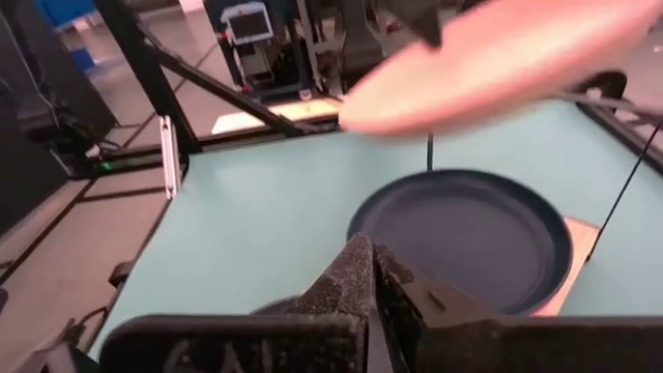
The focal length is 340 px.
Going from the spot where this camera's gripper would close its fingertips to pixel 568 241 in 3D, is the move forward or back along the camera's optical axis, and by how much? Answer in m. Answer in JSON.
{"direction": "forward", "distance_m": 0.175}

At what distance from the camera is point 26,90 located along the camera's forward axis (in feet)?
1.94

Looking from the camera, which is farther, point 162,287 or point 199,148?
point 199,148

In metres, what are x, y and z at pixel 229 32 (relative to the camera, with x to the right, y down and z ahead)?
(-0.739, -1.115, 2.382)

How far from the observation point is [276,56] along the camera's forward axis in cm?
273.1

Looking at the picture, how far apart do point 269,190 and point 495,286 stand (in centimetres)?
36.4

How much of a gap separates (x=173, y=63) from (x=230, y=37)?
2.12 metres

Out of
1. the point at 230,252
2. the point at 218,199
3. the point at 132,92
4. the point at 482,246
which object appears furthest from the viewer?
the point at 132,92

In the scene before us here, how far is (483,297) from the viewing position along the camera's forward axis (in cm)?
27.7

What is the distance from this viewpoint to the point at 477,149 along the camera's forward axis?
523 millimetres

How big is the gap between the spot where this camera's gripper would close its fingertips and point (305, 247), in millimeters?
344

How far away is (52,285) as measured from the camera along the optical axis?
163.8 centimetres

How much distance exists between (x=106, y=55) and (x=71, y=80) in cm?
169.8

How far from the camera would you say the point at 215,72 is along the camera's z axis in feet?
11.21

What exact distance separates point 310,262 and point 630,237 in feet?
1.20

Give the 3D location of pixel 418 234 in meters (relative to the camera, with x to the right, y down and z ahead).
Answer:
(0.087, 0.047, 0.344)

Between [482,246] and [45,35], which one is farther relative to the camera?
[45,35]

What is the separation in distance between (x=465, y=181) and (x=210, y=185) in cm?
42.1

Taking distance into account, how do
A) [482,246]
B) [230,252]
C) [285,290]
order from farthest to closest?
[230,252] → [285,290] → [482,246]

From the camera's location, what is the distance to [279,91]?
9.066 ft

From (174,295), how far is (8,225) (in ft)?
7.83

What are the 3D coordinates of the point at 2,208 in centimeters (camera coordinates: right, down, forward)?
(-199.0, 12.0, 200.0)

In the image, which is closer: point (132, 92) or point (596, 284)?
point (596, 284)

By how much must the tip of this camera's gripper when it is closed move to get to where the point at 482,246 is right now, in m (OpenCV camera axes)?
(0.132, 0.036, 0.210)

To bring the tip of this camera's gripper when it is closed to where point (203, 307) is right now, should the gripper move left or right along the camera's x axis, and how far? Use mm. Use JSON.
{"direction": "left", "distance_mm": 166}

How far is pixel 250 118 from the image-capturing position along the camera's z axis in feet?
2.49

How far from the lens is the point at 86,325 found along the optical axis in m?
0.40
